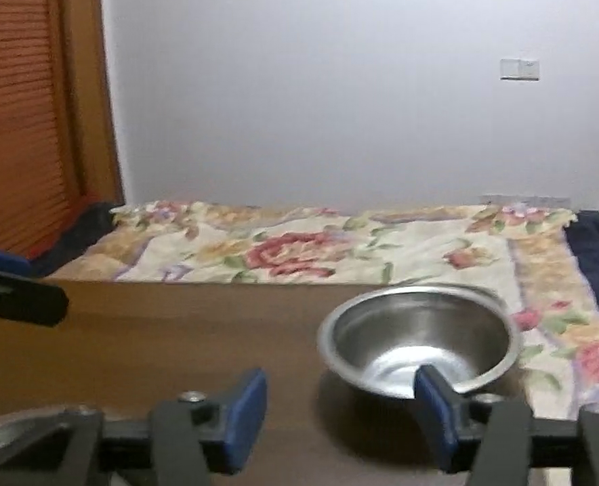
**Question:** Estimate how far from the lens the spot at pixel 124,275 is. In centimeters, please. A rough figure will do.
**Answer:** The camera is 119 centimeters from the spot at pixel 124,275.

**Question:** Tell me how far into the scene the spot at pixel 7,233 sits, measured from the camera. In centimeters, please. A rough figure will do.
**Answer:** 116 centimeters or so.

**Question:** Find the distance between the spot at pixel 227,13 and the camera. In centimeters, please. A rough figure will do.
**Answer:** It's about 203 centimeters away.

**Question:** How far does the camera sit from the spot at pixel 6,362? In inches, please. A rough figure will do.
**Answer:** The spot at pixel 6,362 sits about 15 inches away.

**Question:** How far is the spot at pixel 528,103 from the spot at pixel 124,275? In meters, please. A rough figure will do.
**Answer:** ~1.67 meters

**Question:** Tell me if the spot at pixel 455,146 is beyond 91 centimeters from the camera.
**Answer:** Yes

